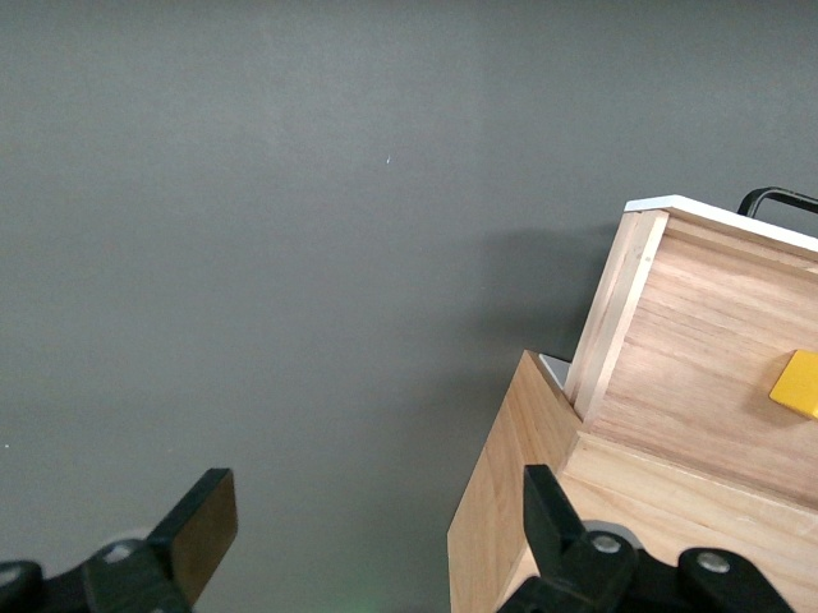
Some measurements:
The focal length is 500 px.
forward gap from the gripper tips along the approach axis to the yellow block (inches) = 10
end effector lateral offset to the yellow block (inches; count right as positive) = 13
